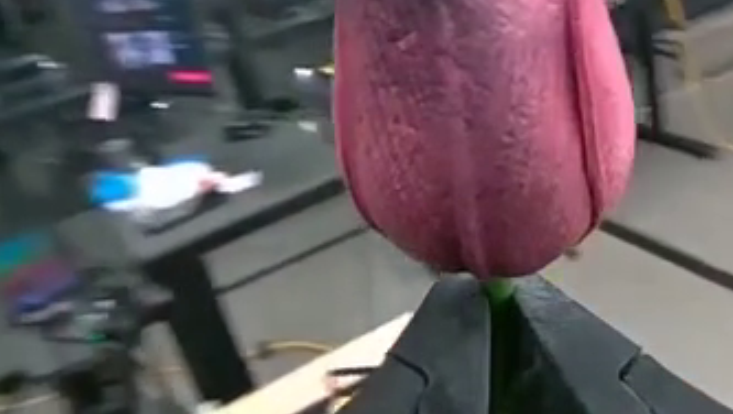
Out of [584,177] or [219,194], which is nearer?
[584,177]

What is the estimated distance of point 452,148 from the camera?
0.087 m

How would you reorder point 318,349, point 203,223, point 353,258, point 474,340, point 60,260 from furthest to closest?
1. point 353,258
2. point 318,349
3. point 60,260
4. point 203,223
5. point 474,340

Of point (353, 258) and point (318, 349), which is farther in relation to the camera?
point (353, 258)

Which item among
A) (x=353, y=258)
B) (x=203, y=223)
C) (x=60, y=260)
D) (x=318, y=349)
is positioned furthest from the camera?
(x=353, y=258)

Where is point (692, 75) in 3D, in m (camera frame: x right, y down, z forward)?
(1.960, -0.785, 4.075)

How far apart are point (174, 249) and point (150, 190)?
0.218 m

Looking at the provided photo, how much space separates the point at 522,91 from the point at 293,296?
3.074m

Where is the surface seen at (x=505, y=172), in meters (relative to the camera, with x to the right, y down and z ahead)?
(0.017, -0.004, 0.086)

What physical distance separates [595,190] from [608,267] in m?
2.702

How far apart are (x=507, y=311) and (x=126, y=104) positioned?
161.6cm

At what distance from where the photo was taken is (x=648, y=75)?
3377 mm

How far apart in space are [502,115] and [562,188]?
0.012 meters

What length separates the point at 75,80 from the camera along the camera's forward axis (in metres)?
3.786

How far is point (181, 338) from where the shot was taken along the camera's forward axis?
1342mm

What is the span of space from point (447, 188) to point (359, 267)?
311.2 cm

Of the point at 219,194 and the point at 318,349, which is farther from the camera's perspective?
the point at 318,349

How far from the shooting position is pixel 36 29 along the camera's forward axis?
366.7 centimetres

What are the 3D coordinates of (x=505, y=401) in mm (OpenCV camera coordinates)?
(18, 25, 93)

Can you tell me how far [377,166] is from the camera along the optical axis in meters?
0.092

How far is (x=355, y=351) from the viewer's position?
1076 mm

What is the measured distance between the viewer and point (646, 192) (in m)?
3.044

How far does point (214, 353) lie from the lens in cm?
136.5
